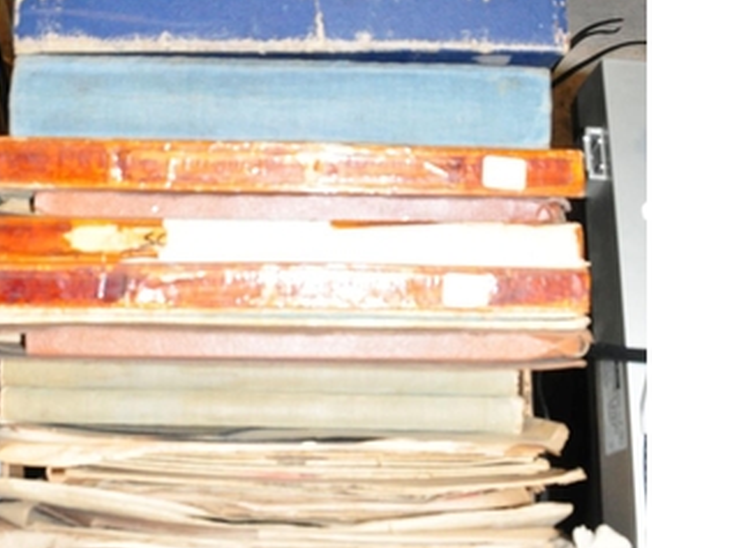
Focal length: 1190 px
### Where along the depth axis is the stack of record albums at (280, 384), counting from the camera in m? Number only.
0.663

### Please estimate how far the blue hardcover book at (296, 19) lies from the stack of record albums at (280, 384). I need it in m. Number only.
0.201

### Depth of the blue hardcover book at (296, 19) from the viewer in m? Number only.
0.646

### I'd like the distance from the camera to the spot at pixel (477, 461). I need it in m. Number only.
0.661

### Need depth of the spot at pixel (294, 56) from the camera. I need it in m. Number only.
0.653

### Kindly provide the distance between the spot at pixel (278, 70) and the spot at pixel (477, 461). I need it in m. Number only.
0.242

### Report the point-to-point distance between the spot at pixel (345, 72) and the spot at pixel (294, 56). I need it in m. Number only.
0.031

